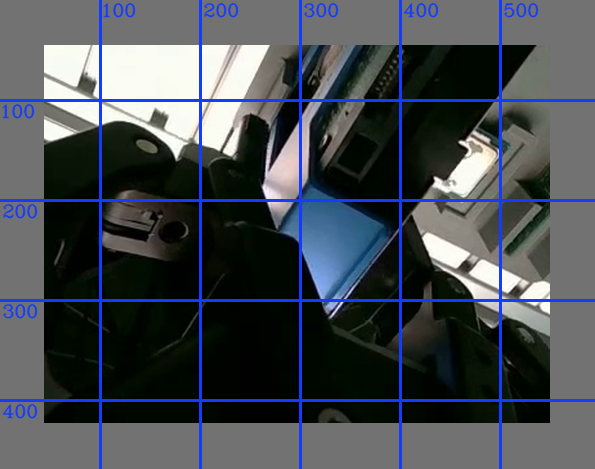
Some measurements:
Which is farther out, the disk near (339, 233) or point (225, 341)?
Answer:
The farther one is the disk near (339, 233).
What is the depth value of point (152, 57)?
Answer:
That's 0.246 metres.
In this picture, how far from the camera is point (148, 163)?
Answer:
Depth: 0.100 metres.
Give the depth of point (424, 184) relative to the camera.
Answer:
Maybe 0.109 metres.
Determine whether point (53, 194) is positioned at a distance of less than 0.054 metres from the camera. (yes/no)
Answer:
No.
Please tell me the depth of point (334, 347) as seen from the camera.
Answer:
0.078 metres from the camera.
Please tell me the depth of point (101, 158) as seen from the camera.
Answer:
Maybe 0.094 metres.
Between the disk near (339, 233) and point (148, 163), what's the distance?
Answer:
0.043 metres
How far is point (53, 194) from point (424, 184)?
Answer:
Best guess: 0.072 metres.
